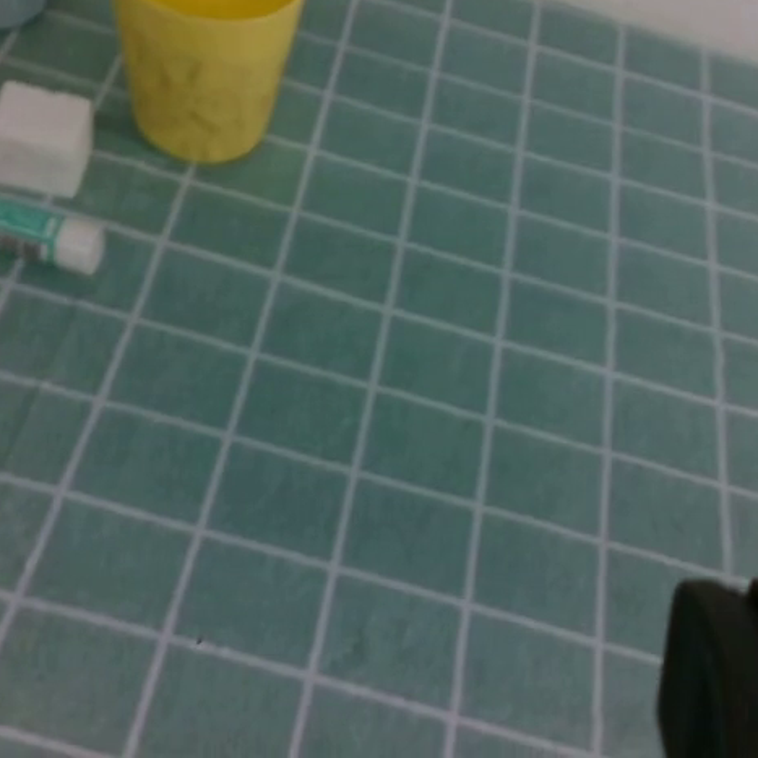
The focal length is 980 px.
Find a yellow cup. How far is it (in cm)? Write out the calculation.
Position in the image: (208, 60)
Opposite edges: (124, 71), (283, 71)
Size in the image = 283 - 124 = 159 px
Real size ~ 6.7 cm
Depth = focal length * real size / size in the image = 980 * 6.7 / 159 = 41.3 cm
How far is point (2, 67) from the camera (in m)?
0.453
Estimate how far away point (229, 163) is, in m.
0.452
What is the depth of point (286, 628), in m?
0.335
